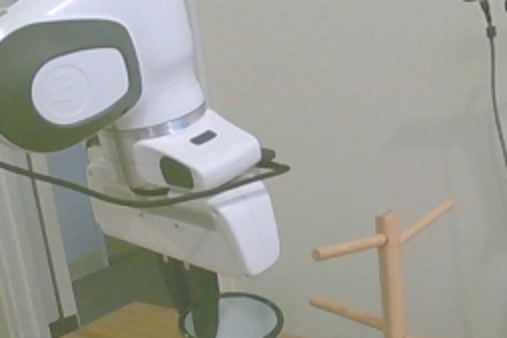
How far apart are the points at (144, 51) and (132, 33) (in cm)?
1.5
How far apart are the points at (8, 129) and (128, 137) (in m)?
0.100
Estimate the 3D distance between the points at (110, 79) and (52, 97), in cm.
4.2
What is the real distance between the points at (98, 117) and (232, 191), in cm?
11.2
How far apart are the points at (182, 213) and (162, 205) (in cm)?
2.4
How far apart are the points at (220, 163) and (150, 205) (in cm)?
10.9
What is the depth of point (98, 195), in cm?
70.0
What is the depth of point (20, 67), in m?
0.495
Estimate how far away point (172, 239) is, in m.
0.646
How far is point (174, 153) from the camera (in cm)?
57.5
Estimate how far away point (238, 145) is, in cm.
58.4
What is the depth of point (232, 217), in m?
0.572
